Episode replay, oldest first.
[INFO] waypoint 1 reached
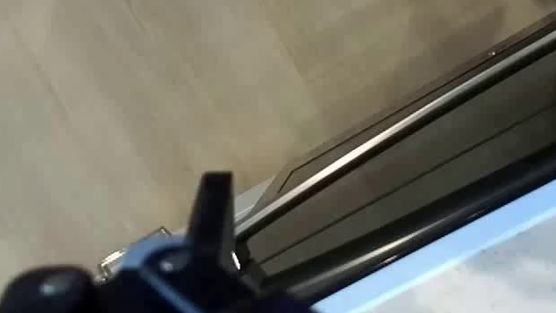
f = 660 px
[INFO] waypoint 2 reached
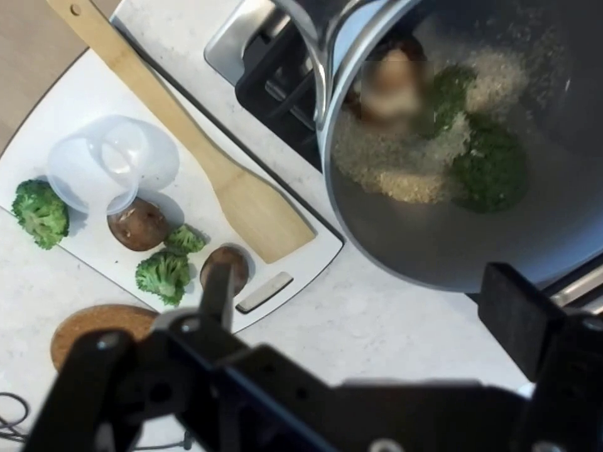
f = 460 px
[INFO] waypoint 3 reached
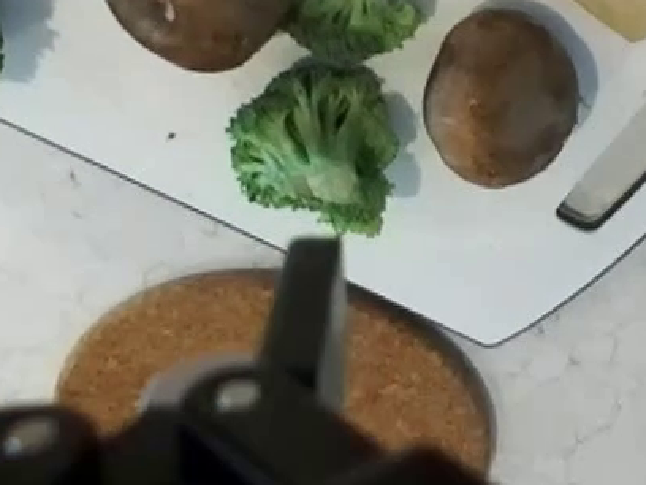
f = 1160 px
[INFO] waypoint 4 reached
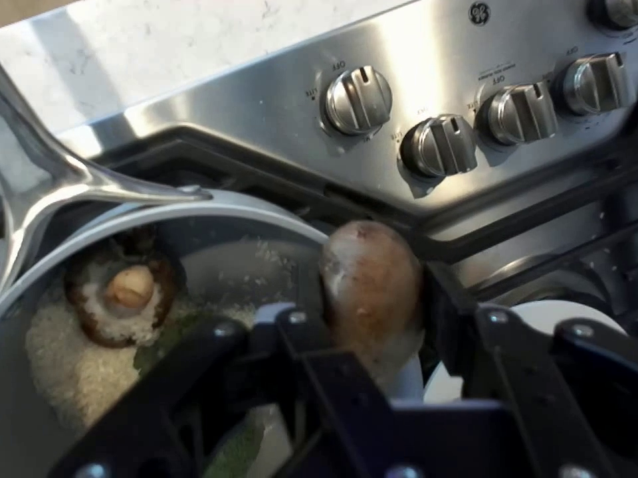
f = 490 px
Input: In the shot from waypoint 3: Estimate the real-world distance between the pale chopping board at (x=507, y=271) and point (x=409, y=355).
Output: 0.06 m.
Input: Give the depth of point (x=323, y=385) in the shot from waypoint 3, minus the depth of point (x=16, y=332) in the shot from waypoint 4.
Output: -0.09 m.
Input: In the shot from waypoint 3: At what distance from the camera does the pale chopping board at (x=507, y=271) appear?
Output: 0.43 m.
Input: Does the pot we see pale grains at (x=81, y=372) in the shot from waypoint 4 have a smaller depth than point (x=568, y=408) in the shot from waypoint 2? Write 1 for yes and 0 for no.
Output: 0
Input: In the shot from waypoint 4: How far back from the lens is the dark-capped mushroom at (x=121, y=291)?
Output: 0.24 m.
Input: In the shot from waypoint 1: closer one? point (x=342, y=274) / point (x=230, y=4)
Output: Point (x=342, y=274).
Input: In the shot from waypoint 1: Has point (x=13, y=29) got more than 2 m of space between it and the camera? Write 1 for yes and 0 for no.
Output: 0
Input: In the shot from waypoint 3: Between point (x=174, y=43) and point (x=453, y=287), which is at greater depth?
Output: Point (x=453, y=287).
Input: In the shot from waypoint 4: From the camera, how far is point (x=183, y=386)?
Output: 0.10 m.
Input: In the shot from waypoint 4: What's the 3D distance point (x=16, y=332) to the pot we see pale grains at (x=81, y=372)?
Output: 0.06 m.
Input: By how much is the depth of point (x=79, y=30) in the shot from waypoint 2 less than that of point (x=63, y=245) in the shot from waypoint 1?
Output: 1.08 m.
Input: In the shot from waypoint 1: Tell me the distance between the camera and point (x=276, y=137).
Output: 1.29 m.
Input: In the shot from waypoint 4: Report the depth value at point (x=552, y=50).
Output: 0.37 m.
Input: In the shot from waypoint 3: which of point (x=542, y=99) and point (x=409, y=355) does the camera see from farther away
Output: Point (x=409, y=355).
